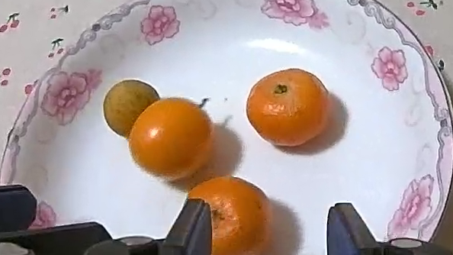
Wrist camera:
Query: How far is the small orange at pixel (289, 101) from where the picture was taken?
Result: approx. 230 millimeters
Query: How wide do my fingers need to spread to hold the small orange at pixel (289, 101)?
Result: approx. 33 millimeters
